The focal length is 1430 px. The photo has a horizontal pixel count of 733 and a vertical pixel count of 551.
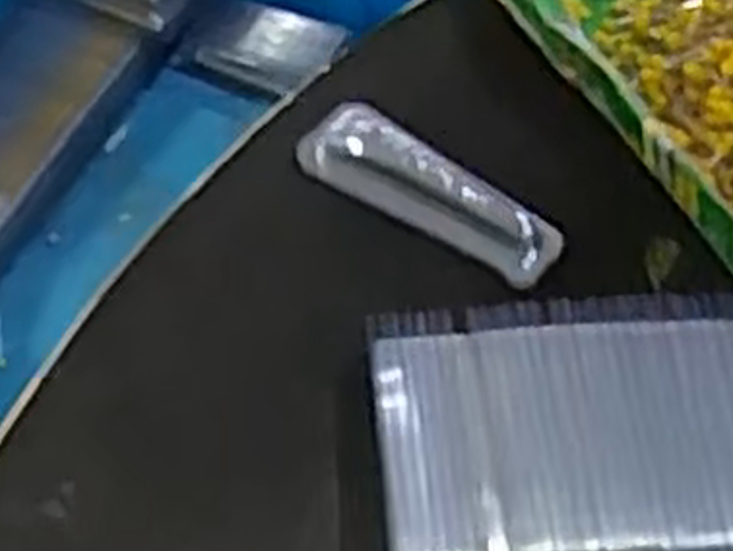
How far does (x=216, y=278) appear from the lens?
52.7cm

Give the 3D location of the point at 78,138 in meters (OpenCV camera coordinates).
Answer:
(-0.178, -0.085, 0.891)

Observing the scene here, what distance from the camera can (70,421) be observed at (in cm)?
48.8

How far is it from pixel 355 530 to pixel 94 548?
3.28 inches

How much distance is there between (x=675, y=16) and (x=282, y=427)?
23.5 centimetres

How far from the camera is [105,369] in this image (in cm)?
50.0

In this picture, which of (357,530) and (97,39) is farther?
(97,39)

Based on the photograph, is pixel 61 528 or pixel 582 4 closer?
pixel 61 528

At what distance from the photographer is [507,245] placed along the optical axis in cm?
51.8

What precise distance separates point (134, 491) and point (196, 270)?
91 millimetres

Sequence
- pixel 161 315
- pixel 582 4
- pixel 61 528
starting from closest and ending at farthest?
1. pixel 61 528
2. pixel 161 315
3. pixel 582 4

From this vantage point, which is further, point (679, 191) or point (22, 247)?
point (22, 247)

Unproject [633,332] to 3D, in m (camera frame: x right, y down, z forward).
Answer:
(0.089, 0.019, 0.480)

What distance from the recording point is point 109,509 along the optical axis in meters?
0.471

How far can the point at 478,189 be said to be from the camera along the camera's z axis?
0.521 metres

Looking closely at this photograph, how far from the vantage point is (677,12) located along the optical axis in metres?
0.574

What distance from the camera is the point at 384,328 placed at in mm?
476

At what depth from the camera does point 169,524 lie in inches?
18.38

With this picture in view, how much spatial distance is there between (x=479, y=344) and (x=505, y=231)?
0.058m

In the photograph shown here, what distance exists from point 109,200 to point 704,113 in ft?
1.579

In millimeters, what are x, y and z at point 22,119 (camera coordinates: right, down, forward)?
(-210, -95, 881)

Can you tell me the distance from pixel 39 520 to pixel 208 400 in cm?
6.6

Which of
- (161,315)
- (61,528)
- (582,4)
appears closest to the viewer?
(61,528)
